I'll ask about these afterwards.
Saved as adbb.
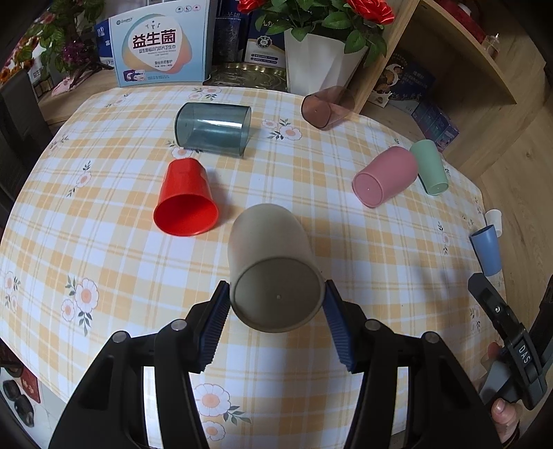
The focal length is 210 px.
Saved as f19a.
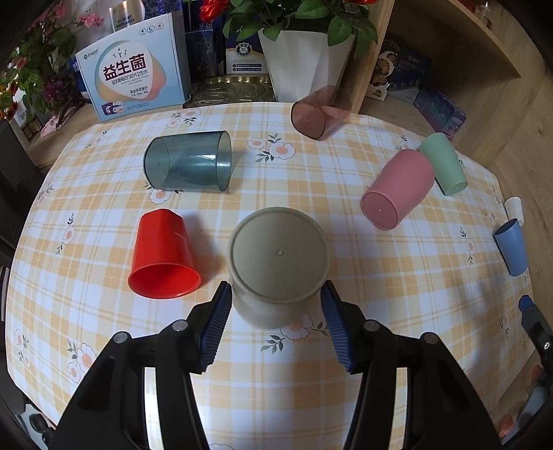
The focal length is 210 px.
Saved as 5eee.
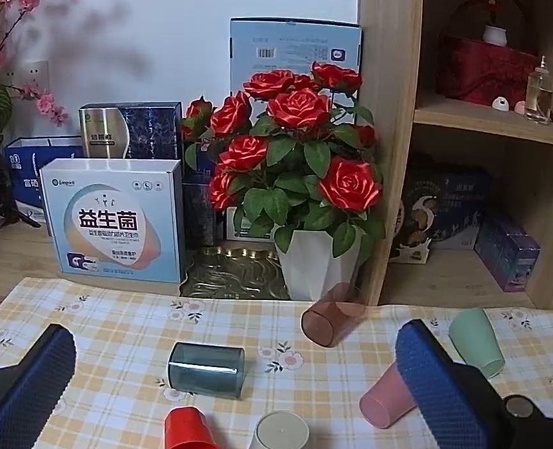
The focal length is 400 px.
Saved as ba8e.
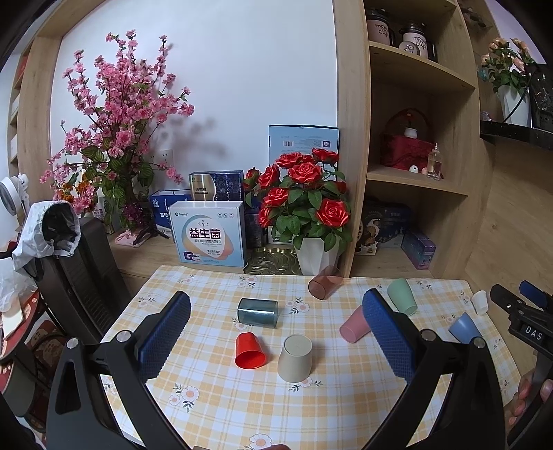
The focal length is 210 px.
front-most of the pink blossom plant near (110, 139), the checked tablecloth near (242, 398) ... The checked tablecloth.
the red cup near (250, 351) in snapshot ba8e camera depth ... 0.372 meters.
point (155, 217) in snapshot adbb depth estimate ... 0.177 meters.
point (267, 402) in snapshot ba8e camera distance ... 0.314 meters.
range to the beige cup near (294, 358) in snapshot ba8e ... 0.324 meters.
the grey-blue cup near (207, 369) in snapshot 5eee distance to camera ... 0.472 meters.
